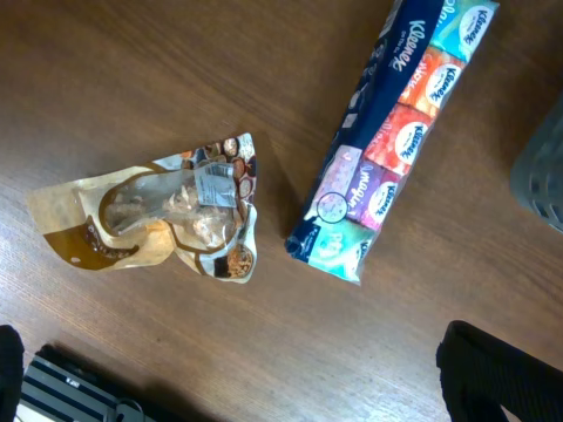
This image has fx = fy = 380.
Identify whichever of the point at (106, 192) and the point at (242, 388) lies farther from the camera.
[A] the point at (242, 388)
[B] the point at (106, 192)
A
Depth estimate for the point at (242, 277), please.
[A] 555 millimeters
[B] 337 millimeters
B
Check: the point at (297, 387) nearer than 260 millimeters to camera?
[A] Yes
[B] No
B
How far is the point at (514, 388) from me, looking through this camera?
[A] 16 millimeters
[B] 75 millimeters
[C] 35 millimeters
B
